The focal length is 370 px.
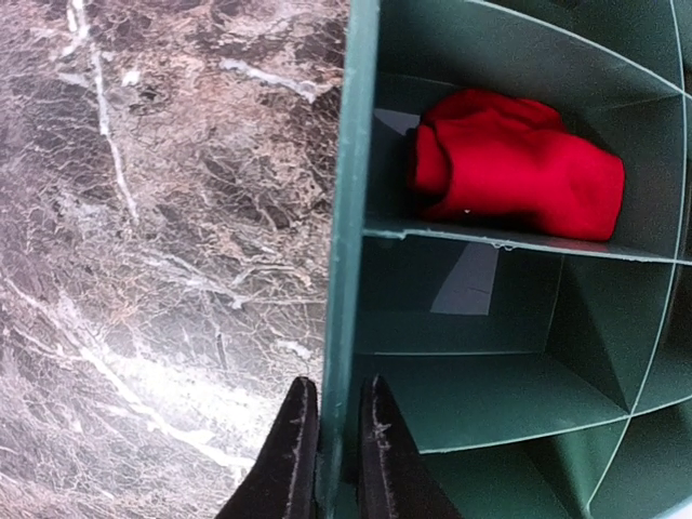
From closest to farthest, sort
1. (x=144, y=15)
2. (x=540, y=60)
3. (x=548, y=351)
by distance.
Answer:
(x=540, y=60), (x=144, y=15), (x=548, y=351)

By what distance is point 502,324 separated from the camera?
0.15 meters

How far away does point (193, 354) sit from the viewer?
0.15 m

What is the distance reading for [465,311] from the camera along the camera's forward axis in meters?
0.15

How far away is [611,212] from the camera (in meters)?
0.11

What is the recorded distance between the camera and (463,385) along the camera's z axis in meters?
0.13

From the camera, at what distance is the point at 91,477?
0.16 m

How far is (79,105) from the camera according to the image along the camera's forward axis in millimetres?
128

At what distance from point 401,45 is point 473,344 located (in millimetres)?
123

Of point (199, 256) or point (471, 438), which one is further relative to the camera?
point (199, 256)

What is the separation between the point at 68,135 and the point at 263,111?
0.09 meters

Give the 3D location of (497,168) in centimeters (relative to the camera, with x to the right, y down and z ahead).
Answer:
(4.9, -2.8, 10.2)

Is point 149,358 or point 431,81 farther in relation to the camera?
point 149,358

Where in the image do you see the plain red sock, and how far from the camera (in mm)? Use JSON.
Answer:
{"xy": [517, 178], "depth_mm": 102}

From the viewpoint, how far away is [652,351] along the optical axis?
93 millimetres

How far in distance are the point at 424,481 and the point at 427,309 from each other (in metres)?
0.11

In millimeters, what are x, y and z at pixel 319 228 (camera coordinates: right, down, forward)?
(-6, -13, 147)

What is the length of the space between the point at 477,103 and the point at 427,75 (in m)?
0.02
